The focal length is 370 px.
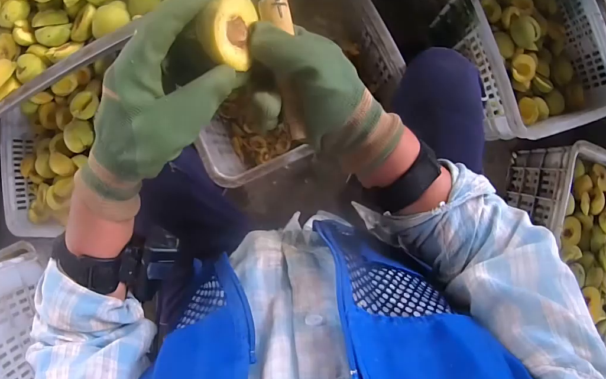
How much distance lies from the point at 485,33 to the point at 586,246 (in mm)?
475

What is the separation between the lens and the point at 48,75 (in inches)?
15.94

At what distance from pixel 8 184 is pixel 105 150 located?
2.042 feet

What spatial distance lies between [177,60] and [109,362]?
0.228 metres

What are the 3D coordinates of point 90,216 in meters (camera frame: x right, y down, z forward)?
(-0.151, 0.019, 0.228)

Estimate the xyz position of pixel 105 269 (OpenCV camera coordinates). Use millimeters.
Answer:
(-154, 64, 251)

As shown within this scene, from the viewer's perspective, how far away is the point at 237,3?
0.229 meters

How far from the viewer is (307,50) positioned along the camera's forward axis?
0.244 meters

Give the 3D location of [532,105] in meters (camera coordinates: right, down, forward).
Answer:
(0.479, -0.170, 0.628)

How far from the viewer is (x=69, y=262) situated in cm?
24.3

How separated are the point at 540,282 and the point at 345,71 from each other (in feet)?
0.717

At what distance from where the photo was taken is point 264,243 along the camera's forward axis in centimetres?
30.6

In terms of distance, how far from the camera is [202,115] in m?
0.221

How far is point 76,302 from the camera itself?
9.26 inches

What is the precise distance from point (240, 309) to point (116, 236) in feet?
0.363

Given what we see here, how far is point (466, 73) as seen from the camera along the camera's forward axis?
0.380 metres

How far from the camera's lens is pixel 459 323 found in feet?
0.725
